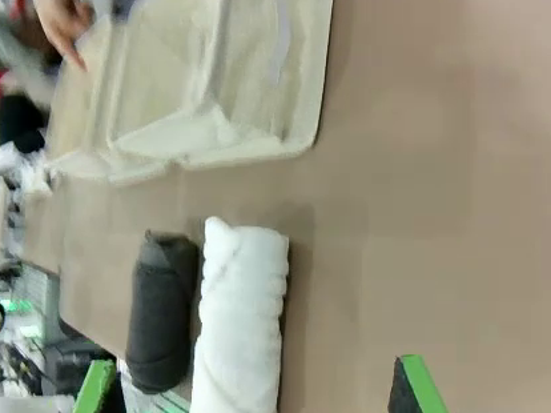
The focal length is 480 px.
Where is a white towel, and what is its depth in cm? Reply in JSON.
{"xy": [245, 269], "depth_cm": 43.9}
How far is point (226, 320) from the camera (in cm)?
43.9
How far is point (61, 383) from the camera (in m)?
2.116
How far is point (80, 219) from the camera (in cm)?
109.7
